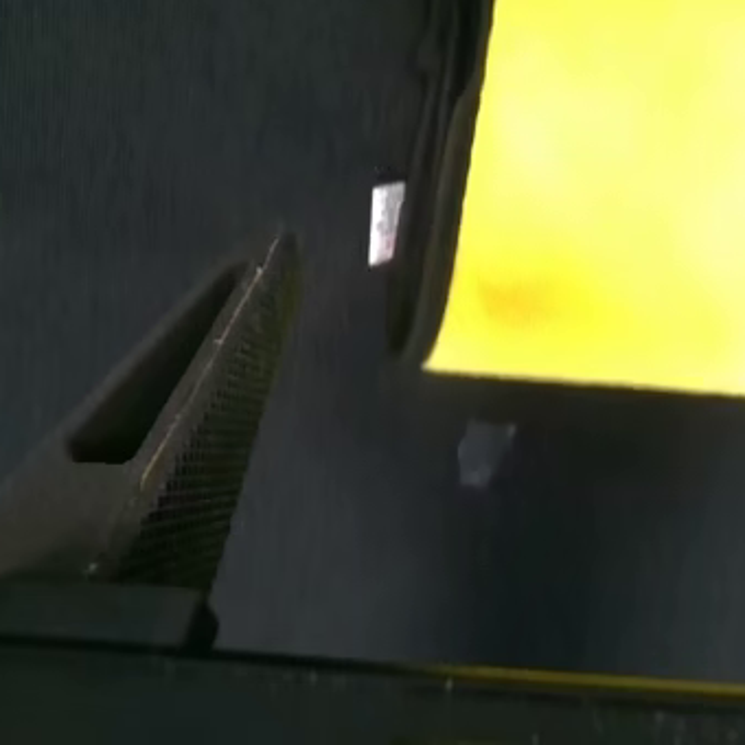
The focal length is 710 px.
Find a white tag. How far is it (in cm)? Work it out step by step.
Position in the image: (388, 196)
Endpoints: (376, 265), (390, 183)
Apparent size = √((390 − 376)² + (265 − 183)²) = 83 px
Physical size ≈ 2.7 cm
Depth = focal length × physical size ÷ apparent size = 710 × 2.7 ÷ 83 = 23.1 cm
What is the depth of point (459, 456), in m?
0.260
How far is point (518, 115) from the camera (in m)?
0.226
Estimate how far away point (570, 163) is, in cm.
23.3
